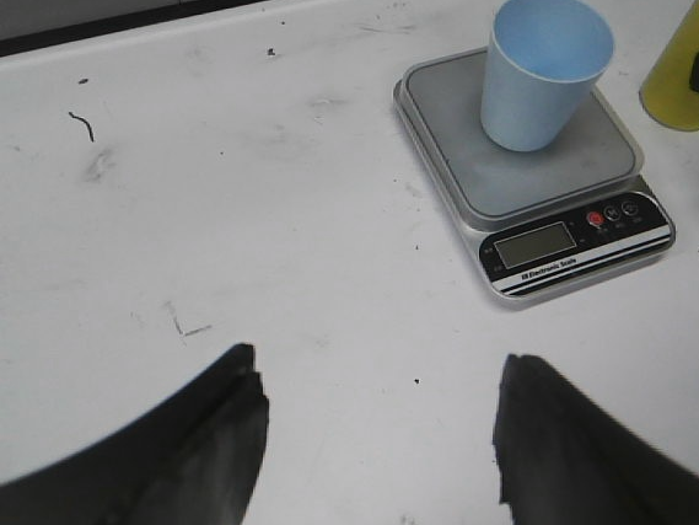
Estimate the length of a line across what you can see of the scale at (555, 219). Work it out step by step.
Physical size: about 14.8 cm
Edge pixels: (447, 206), (620, 120)
Size in the image = sqrt((620 - 447)^2 + (206 - 120)^2) = 193 px
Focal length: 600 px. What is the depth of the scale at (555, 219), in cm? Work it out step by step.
Depth = focal length * physical size / size in the image = 600 * 14.8 / 193 = 46.0 cm
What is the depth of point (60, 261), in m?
0.402
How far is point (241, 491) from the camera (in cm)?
10.6
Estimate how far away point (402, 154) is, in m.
0.466
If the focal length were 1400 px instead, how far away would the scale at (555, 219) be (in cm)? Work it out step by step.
Depth = focal length * physical size / size in the image = 1400 * 14.8 / 193 = 107.4 cm
